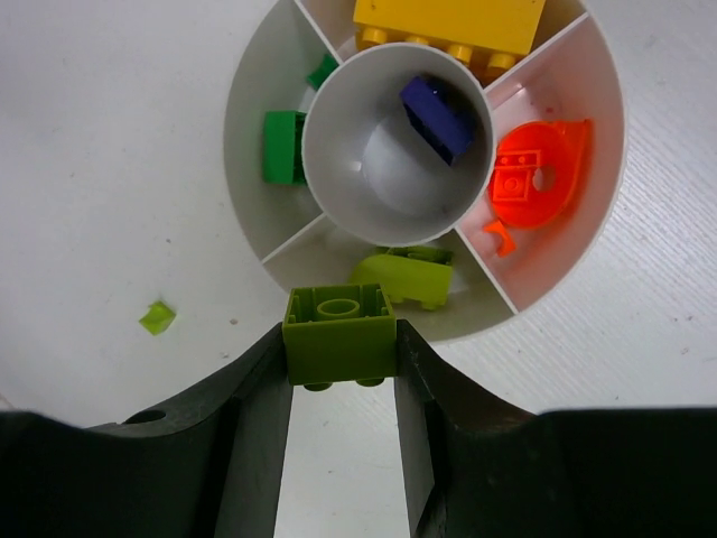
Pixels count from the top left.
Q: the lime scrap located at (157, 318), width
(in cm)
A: 1.8 cm
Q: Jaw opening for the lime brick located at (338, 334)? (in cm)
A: 3.2 cm
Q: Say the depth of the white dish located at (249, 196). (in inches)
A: 7.6 in
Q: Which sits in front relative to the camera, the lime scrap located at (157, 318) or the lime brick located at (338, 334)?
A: the lime brick
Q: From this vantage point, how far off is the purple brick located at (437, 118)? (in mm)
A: 159 mm
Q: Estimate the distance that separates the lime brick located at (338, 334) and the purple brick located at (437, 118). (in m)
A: 0.087 m
